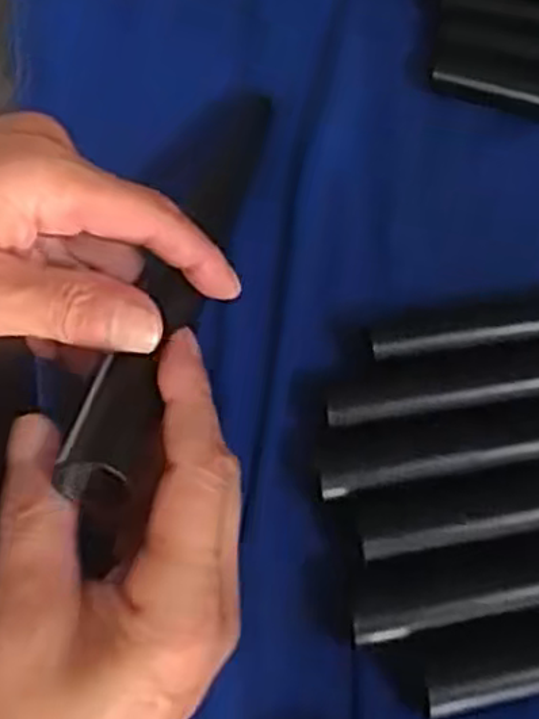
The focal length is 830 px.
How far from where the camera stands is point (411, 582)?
319 mm

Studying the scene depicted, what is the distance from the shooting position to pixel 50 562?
0.267 meters

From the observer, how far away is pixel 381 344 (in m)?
0.353

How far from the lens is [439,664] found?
308 millimetres

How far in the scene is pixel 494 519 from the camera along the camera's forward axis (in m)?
0.325

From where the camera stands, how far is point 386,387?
0.347 metres

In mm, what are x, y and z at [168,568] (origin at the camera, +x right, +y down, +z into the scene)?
(-28, 57, 260)

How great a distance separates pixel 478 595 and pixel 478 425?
0.063 m

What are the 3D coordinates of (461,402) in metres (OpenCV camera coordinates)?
(0.079, 0.016, 0.344)

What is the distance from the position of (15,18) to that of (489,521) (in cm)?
36.9

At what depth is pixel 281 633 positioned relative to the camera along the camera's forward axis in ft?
1.092

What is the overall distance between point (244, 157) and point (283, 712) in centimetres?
23.2

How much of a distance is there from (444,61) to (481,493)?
22.6cm

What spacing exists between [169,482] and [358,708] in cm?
12.0

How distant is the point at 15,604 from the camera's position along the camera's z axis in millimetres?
262

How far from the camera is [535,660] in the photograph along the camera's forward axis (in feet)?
1.006

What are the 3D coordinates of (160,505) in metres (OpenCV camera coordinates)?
(-0.031, 0.041, 0.263)
